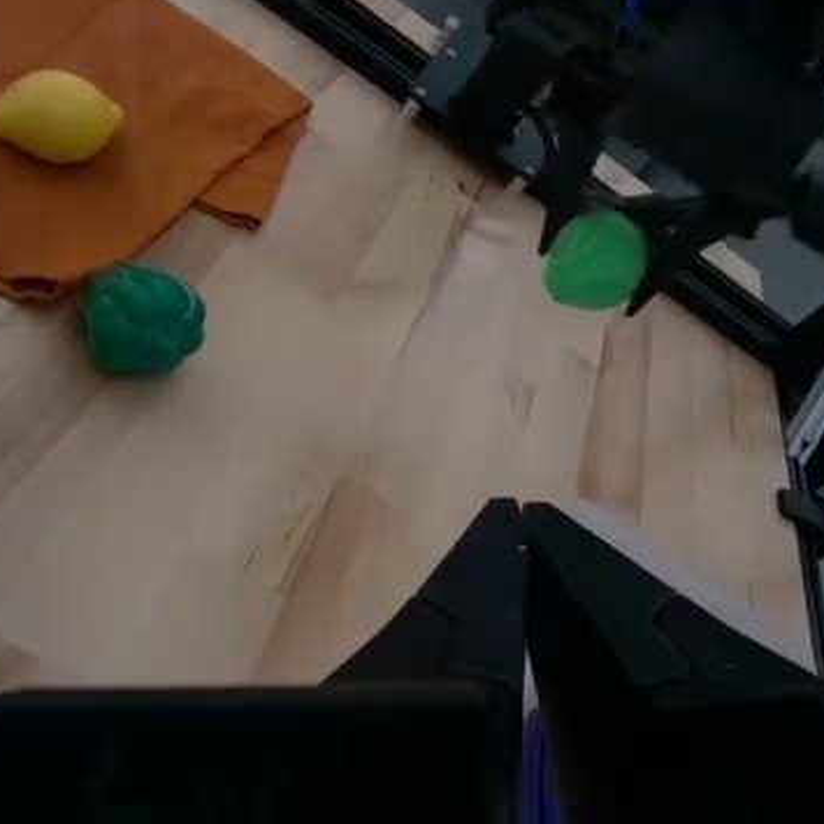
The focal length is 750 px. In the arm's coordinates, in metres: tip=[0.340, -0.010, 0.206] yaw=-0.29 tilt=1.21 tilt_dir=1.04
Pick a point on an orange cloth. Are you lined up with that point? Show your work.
Orange cloth: pixel (26, 221)
Spot straight below the gripper: below the picture
Gap right in the picture ~ -0.130 m
Gap up in the picture ~ 0.245 m
Picture right, in the arm's axes = (cos(yaw), sin(yaw)) = (cos(-0.29), sin(-0.29)) = (0.958, -0.286)
Picture up, in the arm's axes = (-sin(yaw), cos(yaw)) = (0.286, 0.958)
Move = gap right * picture right + gap up * picture up = -0.130 * (0.958, -0.286) + 0.245 * (0.286, 0.958) = (-0.054, 0.272) m
New position = tip + move = (0.340, -0.010) + (-0.054, 0.272) = (0.286, 0.262) m
Distance to move = sqrt((-0.054)**2 + 0.272**2) = 0.277 m
Lined up (within 0.02 m)? 0.277 >= 0.02, so no
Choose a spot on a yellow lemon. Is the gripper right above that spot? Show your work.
Yellow lemon: pixel (54, 114)
Spot straight below the gripper: below the picture
Gap right in the picture ~ -0.140 m
Gap up in the picture ~ 0.292 m
Picture right, in the arm's axes = (cos(yaw), sin(yaw)) = (cos(-0.29), sin(-0.29)) = (0.958, -0.286)
Picture up, in the arm's axes = (-sin(yaw), cos(yaw)) = (0.286, 0.958)
Move = gap right * picture right + gap up * picture up = -0.140 * (0.958, -0.286) + 0.292 * (0.286, 0.958) = (-0.051, 0.320) m
New position = tip + move = (0.340, -0.010) + (-0.051, 0.320) = (0.289, 0.310) m
Distance to move = sqrt((-0.051)**2 + 0.320**2) = 0.324 m
Lined up (within 0.02 m)? 0.324 >= 0.02, so no
